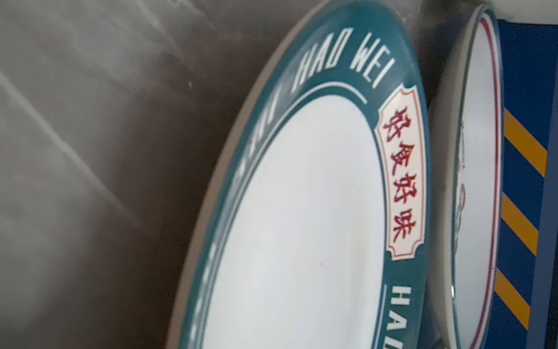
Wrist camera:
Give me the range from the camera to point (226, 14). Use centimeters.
It's roughly 10.7 centimeters from the lens.

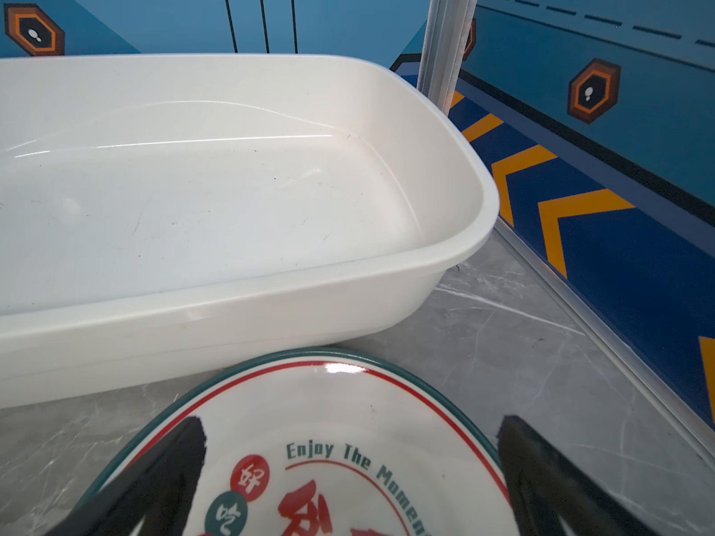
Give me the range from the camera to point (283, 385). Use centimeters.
It's roughly 17.4 centimeters from the lens.

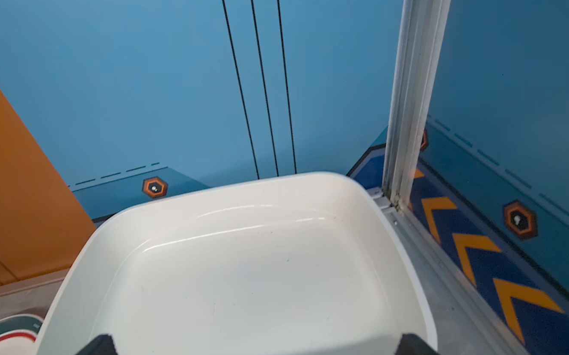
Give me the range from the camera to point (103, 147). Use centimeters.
It's roughly 43.7 centimeters from the lens.

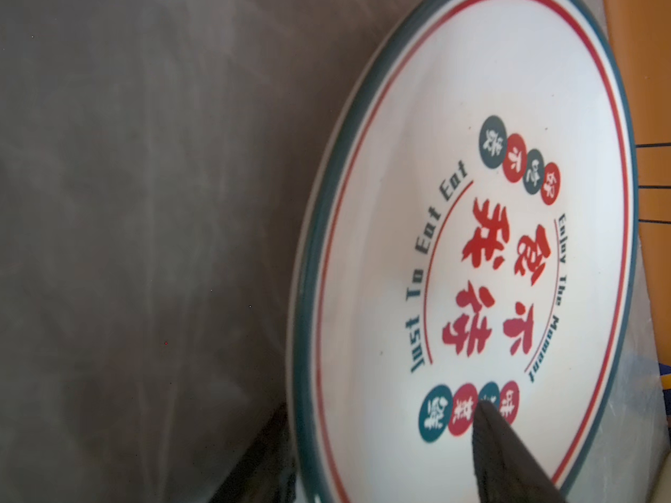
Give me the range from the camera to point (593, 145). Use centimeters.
It's roughly 15.2 centimeters from the lens.

